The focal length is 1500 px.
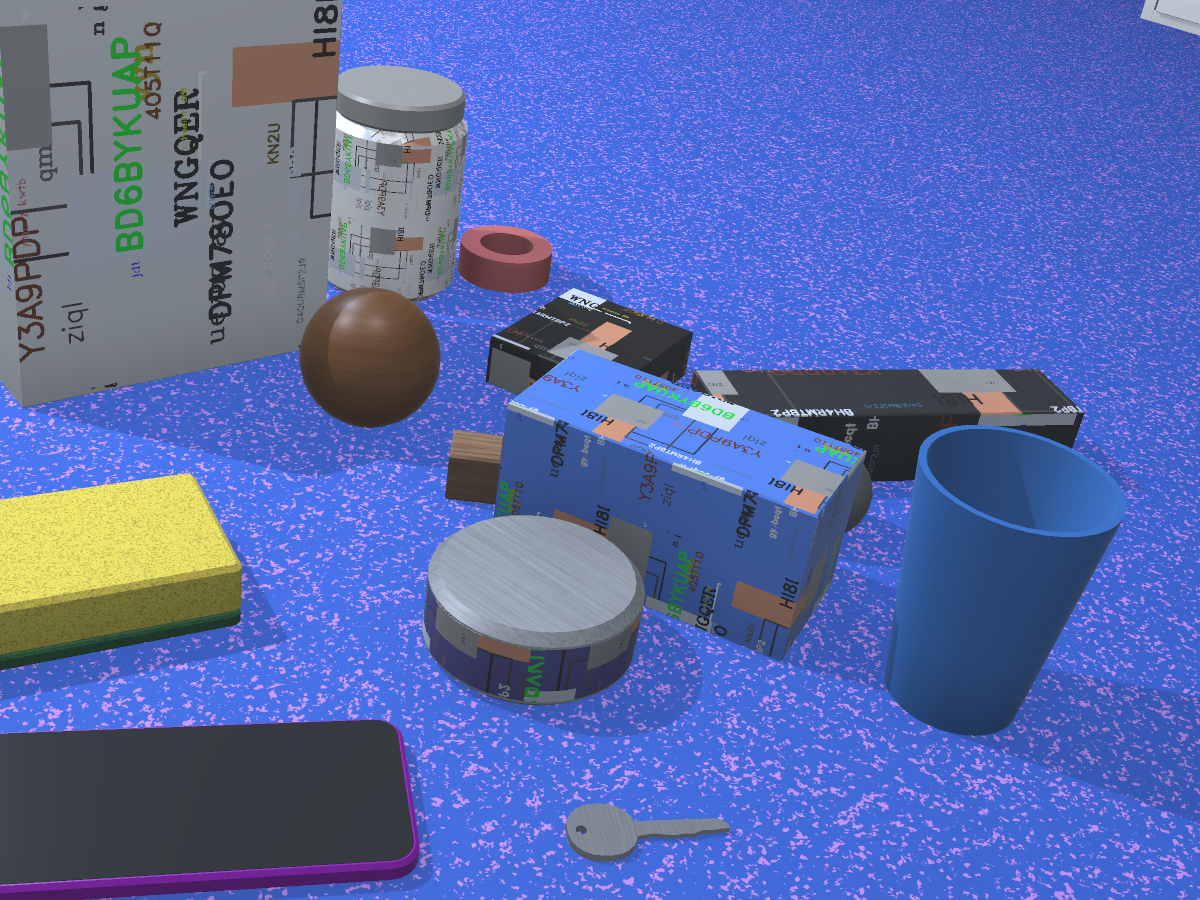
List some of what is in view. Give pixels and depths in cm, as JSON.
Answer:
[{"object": "can", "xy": [532, 609], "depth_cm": 55.9}]

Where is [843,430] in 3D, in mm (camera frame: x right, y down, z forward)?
(118, -9, 725)

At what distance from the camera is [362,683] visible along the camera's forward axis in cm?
56.3

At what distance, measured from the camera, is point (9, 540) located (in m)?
0.561

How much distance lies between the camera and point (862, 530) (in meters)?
0.707

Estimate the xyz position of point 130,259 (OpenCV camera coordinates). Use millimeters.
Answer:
(-217, -88, 692)

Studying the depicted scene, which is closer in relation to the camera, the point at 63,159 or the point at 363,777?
the point at 363,777

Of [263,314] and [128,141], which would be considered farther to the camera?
[263,314]

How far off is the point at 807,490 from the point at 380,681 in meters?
0.181

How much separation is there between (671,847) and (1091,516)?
20.7cm

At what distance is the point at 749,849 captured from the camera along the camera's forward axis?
0.517 meters

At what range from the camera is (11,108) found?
2.045 ft

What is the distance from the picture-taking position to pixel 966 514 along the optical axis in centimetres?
53.4

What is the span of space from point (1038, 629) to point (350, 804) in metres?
0.258

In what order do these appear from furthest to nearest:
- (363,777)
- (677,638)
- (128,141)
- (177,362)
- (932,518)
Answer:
(177,362) > (128,141) > (677,638) > (932,518) > (363,777)

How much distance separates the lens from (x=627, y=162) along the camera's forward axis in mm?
1099

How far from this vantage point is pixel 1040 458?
0.590 meters

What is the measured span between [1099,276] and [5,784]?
2.640 ft
